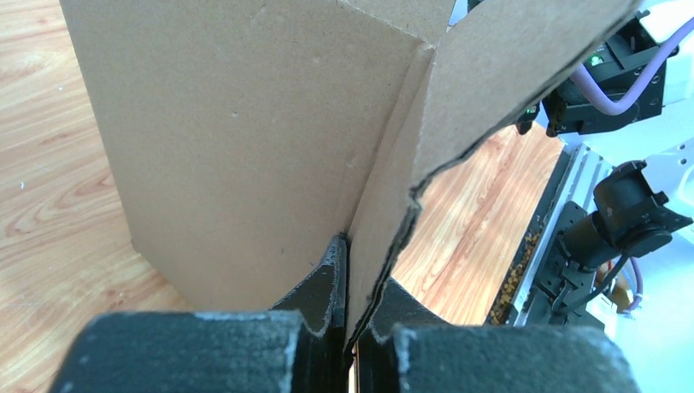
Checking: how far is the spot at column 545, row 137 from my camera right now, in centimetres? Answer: 67.7 cm
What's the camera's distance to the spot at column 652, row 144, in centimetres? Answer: 65.4 cm
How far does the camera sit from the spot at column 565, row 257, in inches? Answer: 19.3 in
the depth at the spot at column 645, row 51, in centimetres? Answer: 26.1 cm
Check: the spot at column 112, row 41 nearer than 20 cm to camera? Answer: Yes
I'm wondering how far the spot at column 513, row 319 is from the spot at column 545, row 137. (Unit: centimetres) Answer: 40.4 cm
